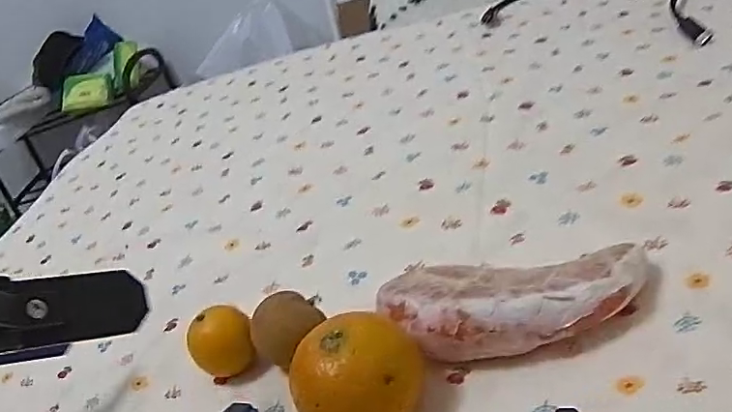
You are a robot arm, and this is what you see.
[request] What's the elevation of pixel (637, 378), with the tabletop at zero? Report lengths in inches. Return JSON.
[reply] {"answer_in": 0.0}
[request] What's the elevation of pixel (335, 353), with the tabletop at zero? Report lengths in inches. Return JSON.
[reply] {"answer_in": 1.2}
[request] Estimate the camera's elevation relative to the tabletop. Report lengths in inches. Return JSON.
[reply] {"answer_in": 6.1}
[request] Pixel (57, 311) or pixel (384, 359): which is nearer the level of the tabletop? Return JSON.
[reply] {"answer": "pixel (384, 359)"}
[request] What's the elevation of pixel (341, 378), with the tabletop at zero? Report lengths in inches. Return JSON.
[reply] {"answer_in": 1.0}
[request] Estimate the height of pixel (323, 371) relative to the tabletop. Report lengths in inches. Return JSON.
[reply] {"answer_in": 1.1}
